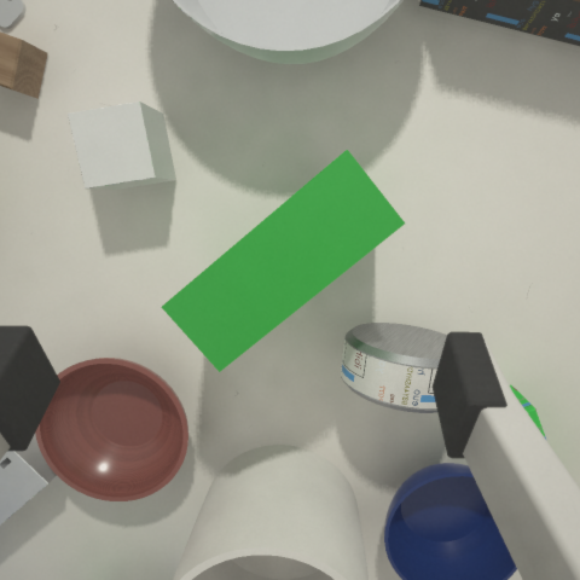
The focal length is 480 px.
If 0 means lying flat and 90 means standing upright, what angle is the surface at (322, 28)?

0°

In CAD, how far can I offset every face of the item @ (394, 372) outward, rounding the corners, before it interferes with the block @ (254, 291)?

4.7 cm

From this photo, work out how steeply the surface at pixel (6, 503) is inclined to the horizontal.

0°

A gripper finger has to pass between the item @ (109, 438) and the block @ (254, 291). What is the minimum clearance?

7.0 cm

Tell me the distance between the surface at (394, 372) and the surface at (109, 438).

24.1 cm

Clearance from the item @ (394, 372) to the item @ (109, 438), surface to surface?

11.6 cm

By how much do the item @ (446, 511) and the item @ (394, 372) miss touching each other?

5.8 cm

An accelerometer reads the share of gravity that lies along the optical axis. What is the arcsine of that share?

78°

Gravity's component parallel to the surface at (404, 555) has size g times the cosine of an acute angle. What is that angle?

21°

